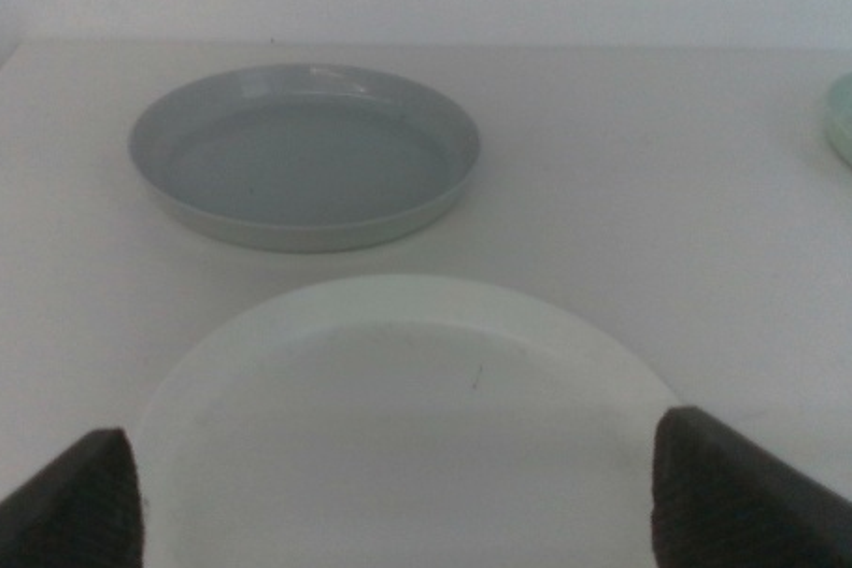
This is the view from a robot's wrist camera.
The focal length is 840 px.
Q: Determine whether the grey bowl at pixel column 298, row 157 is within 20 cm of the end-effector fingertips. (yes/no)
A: no
